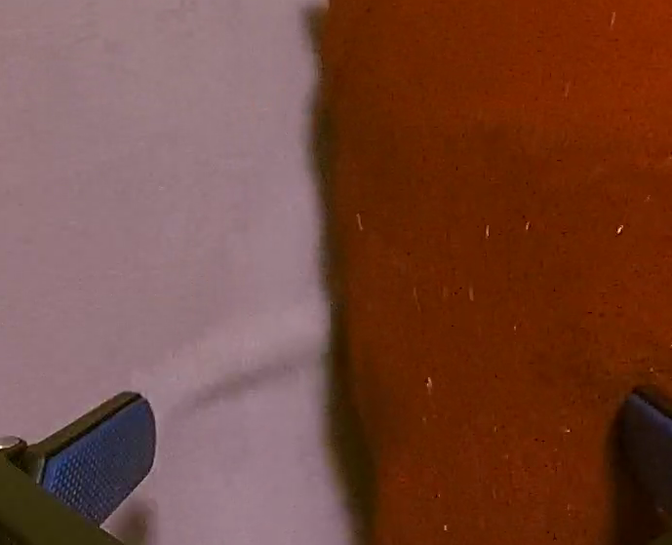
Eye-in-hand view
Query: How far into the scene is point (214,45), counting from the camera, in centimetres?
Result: 28.4
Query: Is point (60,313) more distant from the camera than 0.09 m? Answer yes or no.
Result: Yes.
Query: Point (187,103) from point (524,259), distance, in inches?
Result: 6.3
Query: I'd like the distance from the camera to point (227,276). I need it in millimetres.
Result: 226
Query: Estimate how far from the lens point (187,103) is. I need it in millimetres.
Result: 264
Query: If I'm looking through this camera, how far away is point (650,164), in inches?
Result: 6.3
